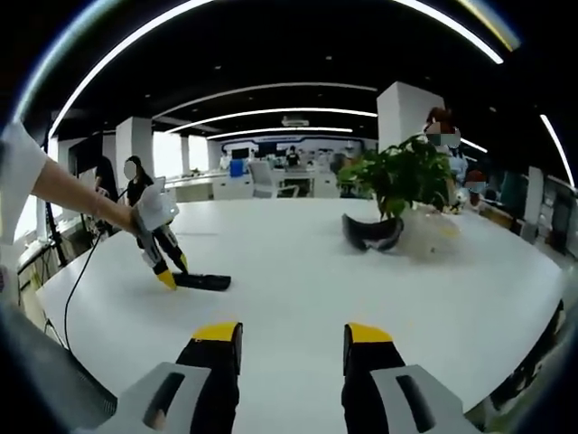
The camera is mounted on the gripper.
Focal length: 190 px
The actual distance between pixel 424,259 and pixel 380,113 is close to 332 cm.
The Euclidean distance from pixel 233,294 to pixel 161,337 measures 16 cm.
Of pixel 424,259 and pixel 184,149, the one farther from the camera is pixel 184,149.
Pixel 161,337 appears at a camera distance of 21 cm.
The scene depth at pixel 300,208 is 92 cm.
Of pixel 421,176 and pixel 380,113, nearest the camera position is pixel 421,176.
The segment joining pixel 184,149 and pixel 300,208 has a length of 484 cm.
The camera sees pixel 233,294 at a depth of 33 cm.
